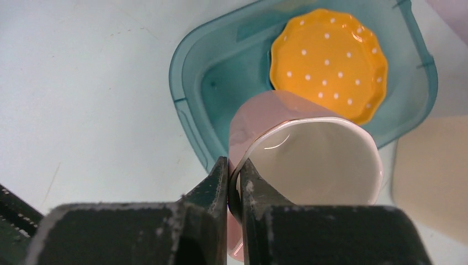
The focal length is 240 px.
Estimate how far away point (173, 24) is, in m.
0.373
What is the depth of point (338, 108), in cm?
37.9
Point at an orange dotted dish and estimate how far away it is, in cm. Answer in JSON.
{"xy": [330, 66], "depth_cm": 38.2}
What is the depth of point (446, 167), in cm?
32.4
